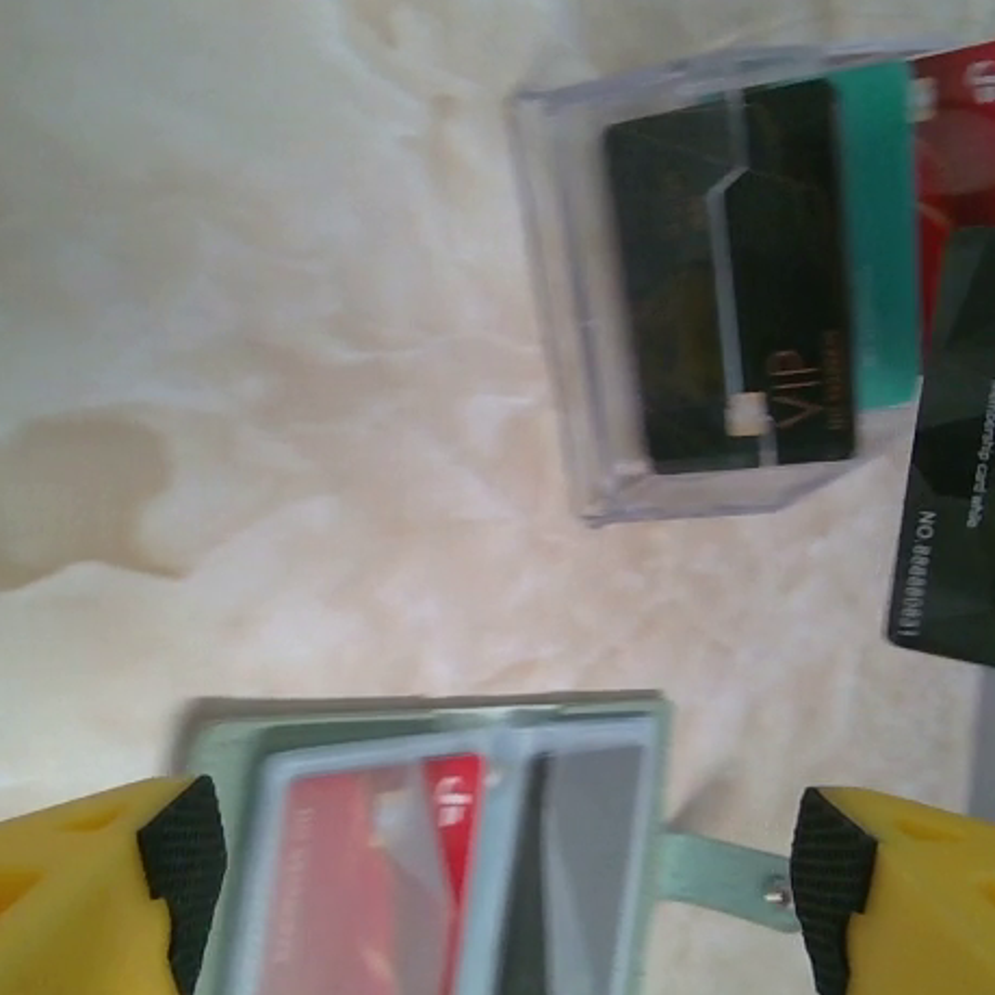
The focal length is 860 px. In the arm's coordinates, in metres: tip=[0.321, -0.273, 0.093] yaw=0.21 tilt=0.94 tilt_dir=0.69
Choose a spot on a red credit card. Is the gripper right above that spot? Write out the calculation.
Red credit card: pixel (972, 92)
Spot straight below the gripper: (156, 694)
Offset right in the picture ≈ 0.190 m
Offset up in the picture ≈ 0.138 m
Picture right, in the arm's axes = (cos(yaw), sin(yaw)) = (cos(0.21), sin(0.21)) = (0.978, 0.208)
Picture up, in the arm's axes = (-sin(yaw), cos(yaw)) = (-0.208, 0.978)
Move = offset right × picture right + offset up × picture up = 0.190 × (0.978, 0.208) + 0.138 × (-0.208, 0.978) = (0.157, 0.174) m
Target = tip + move = (0.321, -0.273) + (0.157, 0.174) = (0.478, -0.099) m
Distance to move = √(0.157² + 0.174²) = 0.234 m
Lined up (within 0.02 m)? 0.234 ≥ 0.02, so no
